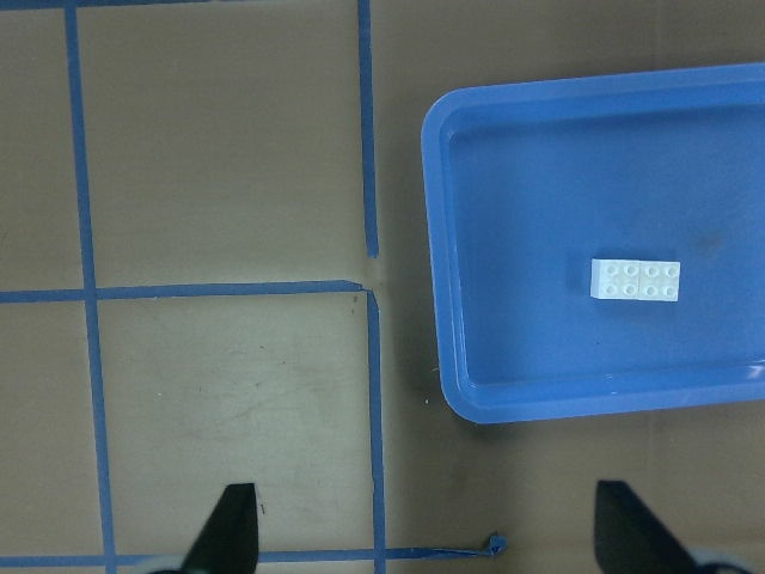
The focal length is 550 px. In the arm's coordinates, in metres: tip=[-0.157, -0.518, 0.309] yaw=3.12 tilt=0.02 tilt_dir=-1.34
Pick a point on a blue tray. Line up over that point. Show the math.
Blue tray: pixel (551, 176)
Where the gripper would land: (402, 324)
Error right in the picture ≈ 0.125 m
Error up in the picture ≈ 0.125 m
Picture right, in the arm's axes = (cos(yaw), sin(yaw)) = (cos(3.12), sin(3.12)) = (-1.000, 0.022)
Picture up, in the arm's axes = (-sin(yaw), cos(yaw)) = (-0.022, -1.000)
Move = error right * picture right + error up * picture up = 0.125 * (-1.000, 0.022) + 0.125 * (-0.022, -1.000) = (-0.128, -0.122) m
Goal = tip + move = (-0.157, -0.518) + (-0.128, -0.122) = (-0.285, -0.640) m
Distance to move = sqrt((-0.128)^2 + (-0.122)^2) = 0.177 m
Lined up before moving (within 0.02 m)? 0.177 >= 0.02, so no
